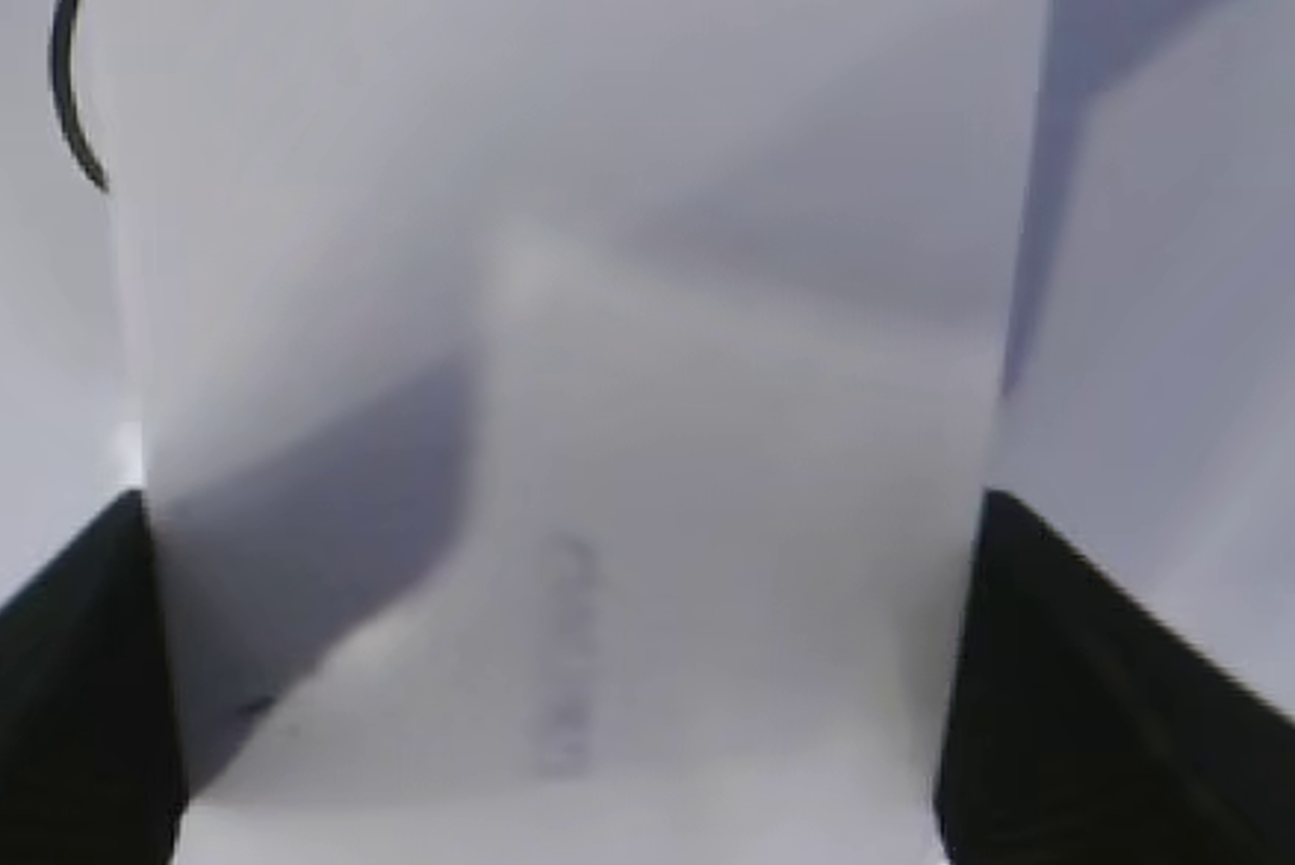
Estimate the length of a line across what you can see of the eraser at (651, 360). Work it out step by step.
Real span ≈ 5.9 cm
Edges: (134, 360), (998, 360)
Apparent span = 998 − 134 = 864 px
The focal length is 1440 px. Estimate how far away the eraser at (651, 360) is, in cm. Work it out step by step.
Depth = focal length × real span ÷ apparent span = 1440 × 5.9 ÷ 864 = 9.8 cm
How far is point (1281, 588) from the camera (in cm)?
19.5
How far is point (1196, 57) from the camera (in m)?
0.165
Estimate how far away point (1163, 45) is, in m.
0.164
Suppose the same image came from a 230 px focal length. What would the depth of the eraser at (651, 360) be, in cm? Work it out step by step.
Depth = focal length × real span ÷ apparent span = 230 × 5.9 ÷ 864 = 1.6 cm
